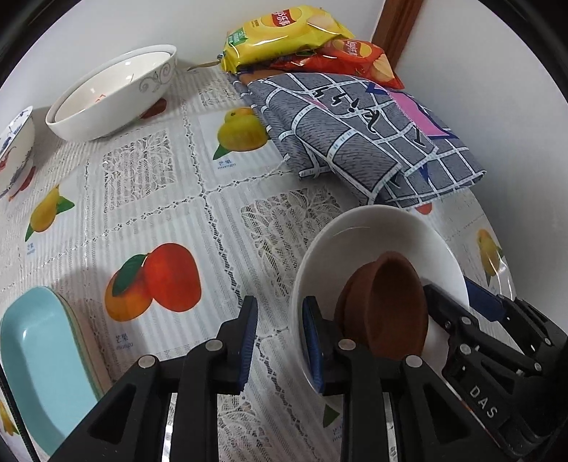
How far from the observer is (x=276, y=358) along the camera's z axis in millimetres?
132

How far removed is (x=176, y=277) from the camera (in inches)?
5.70

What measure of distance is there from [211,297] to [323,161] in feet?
0.456

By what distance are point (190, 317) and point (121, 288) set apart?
6.2 centimetres

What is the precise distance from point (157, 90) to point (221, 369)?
0.878 feet

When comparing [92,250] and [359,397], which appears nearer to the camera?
[359,397]

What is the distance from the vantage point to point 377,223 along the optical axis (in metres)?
0.128

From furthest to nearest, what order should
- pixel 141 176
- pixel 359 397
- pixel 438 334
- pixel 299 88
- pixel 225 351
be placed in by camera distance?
pixel 299 88, pixel 141 176, pixel 438 334, pixel 225 351, pixel 359 397

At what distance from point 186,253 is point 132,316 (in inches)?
2.53

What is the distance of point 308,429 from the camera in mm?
109

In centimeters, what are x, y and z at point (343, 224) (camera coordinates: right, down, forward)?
(3.2, -0.3, 11.8)

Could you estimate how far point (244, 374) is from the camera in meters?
0.069

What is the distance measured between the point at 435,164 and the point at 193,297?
0.929ft

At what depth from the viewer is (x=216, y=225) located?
0.546 feet

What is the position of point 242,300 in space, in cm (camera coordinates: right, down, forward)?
(-2.8, 4.7, 14.6)

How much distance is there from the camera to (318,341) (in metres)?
0.078

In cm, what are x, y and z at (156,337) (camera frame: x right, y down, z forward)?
(-8.9, 7.2, 12.4)

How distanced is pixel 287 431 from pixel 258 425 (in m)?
0.021

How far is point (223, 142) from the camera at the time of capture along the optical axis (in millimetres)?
206

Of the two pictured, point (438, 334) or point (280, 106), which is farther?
point (280, 106)

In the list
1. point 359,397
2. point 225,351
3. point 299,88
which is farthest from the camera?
point 299,88

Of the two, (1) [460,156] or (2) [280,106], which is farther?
(1) [460,156]

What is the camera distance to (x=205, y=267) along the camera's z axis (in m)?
0.152
